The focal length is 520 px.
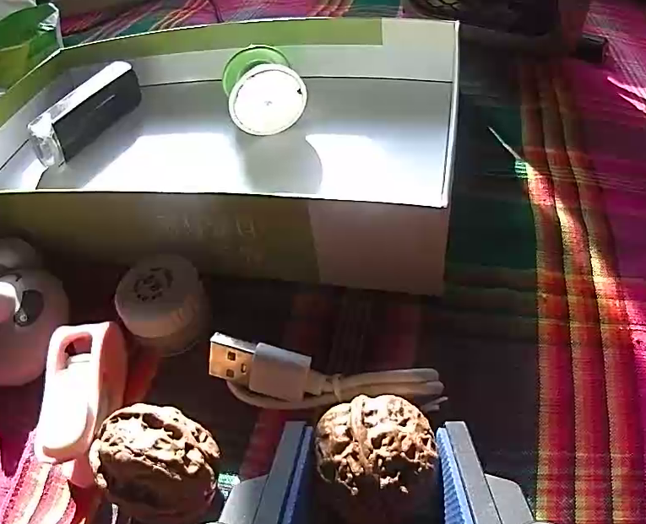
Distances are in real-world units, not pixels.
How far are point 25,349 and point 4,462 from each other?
3.7 cm

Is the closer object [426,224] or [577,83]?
[426,224]

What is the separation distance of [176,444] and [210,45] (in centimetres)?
22.5

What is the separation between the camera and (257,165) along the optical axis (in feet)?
0.703

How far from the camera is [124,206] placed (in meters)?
0.155

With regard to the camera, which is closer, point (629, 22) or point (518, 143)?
point (518, 143)

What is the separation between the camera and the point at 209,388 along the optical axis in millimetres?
144

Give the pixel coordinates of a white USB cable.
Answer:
[290, 375]

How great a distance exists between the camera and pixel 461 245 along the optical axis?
17.2 cm

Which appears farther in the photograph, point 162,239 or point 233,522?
point 162,239

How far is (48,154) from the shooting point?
0.753 ft

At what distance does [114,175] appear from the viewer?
8.85 inches

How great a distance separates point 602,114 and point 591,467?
0.189m

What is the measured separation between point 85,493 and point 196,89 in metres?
0.220

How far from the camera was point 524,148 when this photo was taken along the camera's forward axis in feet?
0.690

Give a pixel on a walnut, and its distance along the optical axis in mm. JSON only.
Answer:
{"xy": [374, 459], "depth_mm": 101}

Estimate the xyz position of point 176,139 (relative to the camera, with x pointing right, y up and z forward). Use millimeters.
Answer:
(-71, 59, 238)

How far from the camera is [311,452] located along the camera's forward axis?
0.355 ft

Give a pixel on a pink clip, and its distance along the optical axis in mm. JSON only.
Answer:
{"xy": [78, 387], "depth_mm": 123}

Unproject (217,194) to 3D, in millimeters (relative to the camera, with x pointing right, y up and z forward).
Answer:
(-30, 19, 143)
